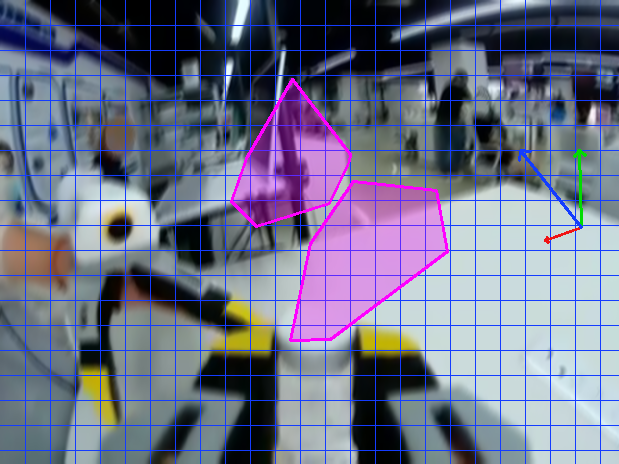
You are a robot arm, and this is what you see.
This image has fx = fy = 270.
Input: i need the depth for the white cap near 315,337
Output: Roughly 0.3 feet from the viewpoint.
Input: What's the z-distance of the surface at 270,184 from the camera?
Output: About 1.6 feet from the camera.
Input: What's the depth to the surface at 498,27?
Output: Its depth is about 10.5 feet.
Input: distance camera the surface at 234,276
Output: The surface at 234,276 sits about 1.6 feet away.
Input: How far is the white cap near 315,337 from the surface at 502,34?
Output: Estimated: 21.0 feet.
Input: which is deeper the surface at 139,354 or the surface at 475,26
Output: That's the surface at 475,26.
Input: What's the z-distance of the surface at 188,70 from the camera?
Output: About 11.9 feet.
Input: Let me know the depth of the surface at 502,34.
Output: Roughly 10.8 feet from the viewpoint.
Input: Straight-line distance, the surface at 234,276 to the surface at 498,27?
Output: About 20.4 feet.
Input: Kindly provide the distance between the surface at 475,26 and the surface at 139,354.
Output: 20.5 feet
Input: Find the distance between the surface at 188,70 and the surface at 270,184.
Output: Straight line: 14.9 feet.
